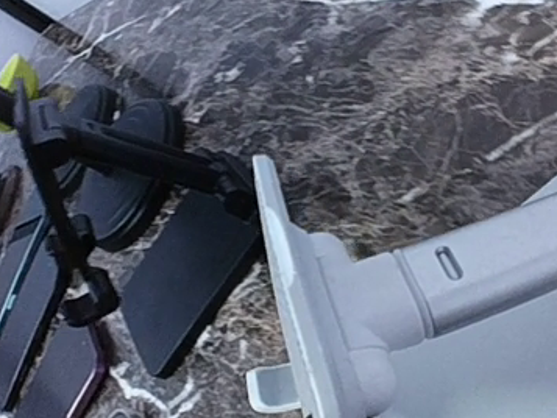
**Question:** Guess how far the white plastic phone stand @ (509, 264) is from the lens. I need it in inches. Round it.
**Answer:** 4 in

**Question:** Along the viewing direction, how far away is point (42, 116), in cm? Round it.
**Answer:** 20 cm

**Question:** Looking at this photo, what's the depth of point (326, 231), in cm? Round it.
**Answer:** 23 cm

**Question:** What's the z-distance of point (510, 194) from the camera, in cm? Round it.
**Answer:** 18 cm

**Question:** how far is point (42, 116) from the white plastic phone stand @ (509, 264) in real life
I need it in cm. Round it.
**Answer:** 18 cm

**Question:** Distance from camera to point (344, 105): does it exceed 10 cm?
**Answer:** yes

